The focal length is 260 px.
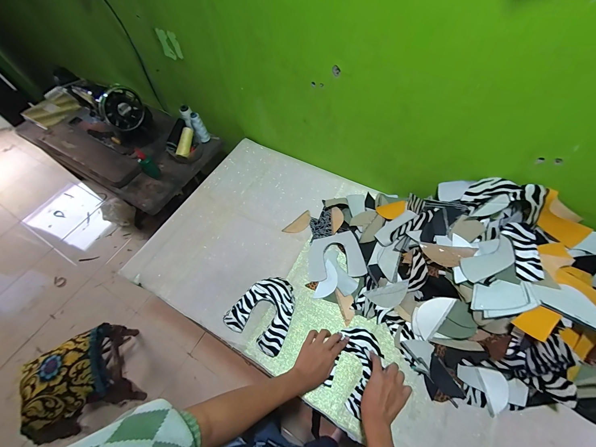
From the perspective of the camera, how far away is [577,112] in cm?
42.3

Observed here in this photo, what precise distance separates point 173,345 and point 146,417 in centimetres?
121.9

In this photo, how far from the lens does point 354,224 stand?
727 mm

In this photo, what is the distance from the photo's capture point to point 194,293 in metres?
0.684

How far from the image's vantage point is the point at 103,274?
1554 mm

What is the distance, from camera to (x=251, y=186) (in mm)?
867

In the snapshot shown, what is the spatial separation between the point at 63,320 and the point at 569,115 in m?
2.059

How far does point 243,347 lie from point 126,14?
98.9 centimetres

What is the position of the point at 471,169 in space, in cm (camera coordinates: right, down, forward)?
(40.9, -12.8, 60.2)

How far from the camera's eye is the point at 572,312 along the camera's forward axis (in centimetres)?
46.8

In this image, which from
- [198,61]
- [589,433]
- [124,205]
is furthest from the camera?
[124,205]

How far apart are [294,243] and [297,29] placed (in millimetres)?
517

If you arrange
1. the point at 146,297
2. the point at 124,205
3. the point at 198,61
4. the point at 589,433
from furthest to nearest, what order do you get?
the point at 124,205, the point at 146,297, the point at 198,61, the point at 589,433

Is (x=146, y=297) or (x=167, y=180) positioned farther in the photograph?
(x=146, y=297)

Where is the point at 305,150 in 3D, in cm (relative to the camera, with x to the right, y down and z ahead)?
(2.7, -25.0, 87.8)

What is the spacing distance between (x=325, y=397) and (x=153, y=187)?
2.696 feet

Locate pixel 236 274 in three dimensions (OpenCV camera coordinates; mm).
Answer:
(-169, 142, 708)

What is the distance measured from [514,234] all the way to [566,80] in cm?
28.3

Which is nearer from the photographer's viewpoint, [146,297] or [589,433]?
[589,433]

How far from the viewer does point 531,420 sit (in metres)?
0.505

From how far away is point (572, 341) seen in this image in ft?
1.569

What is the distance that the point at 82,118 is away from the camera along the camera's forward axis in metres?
1.016

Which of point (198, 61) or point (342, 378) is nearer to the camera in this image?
point (342, 378)
